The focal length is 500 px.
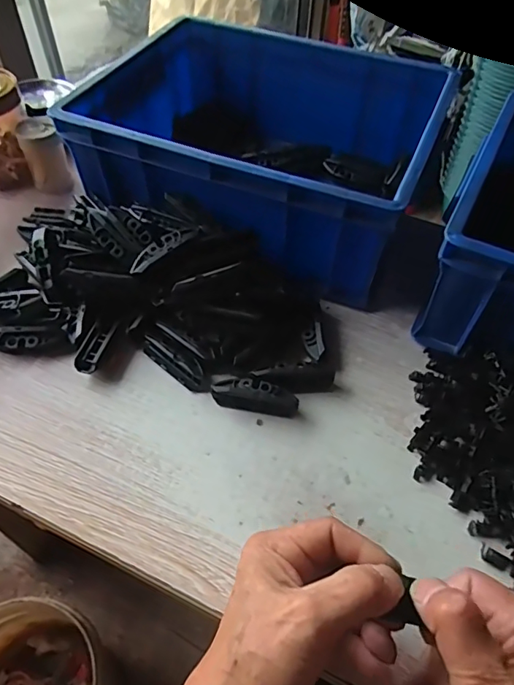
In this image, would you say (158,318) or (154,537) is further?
(158,318)

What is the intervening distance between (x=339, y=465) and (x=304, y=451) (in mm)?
29

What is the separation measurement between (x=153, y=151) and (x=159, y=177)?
2.3 cm

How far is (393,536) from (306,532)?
0.337 ft

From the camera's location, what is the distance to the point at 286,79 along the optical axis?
0.627 m

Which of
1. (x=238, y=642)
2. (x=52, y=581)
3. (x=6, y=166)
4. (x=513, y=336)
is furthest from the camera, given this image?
(x=52, y=581)

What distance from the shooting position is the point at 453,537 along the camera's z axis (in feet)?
1.163

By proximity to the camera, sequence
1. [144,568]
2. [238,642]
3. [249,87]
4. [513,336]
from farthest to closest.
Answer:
[249,87]
[513,336]
[144,568]
[238,642]

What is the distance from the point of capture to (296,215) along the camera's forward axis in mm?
422

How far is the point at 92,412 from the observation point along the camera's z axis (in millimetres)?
411

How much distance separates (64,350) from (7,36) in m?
0.595

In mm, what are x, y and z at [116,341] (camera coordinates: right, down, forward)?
(-125, -1, 439)

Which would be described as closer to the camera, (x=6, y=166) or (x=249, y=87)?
(x=6, y=166)

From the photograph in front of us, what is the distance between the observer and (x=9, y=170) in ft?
1.893

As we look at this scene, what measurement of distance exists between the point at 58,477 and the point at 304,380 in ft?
0.687

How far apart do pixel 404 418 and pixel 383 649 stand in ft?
0.602

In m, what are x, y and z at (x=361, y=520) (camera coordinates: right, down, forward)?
(0.077, 0.130, 0.363)

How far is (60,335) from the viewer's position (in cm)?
44.3

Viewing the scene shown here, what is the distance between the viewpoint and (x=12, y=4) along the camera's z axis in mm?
737

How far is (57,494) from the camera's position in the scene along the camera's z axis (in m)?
0.370

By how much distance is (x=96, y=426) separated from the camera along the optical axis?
15.96 inches

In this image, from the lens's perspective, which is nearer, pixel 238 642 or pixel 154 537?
pixel 238 642

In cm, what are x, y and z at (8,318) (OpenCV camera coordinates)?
(-22.1, -2.1, 44.0)
